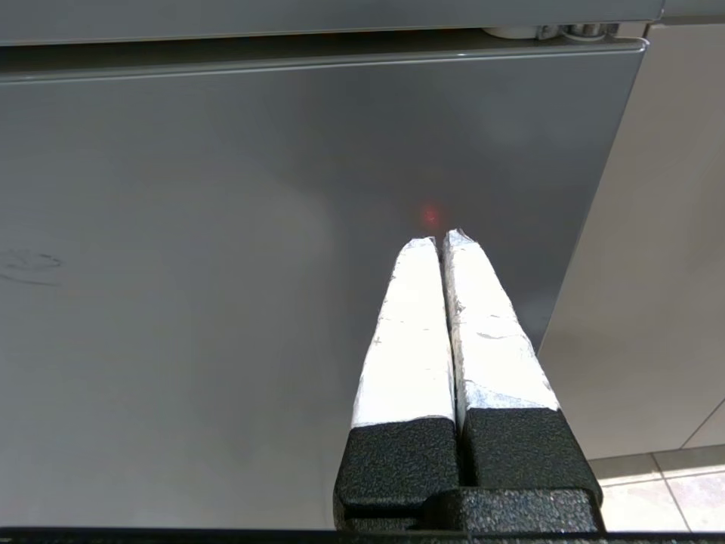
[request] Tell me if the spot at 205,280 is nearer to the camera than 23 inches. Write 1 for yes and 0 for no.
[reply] 1
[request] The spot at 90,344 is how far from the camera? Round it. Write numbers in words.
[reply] fourteen inches
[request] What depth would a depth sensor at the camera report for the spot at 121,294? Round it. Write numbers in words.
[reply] thirteen inches
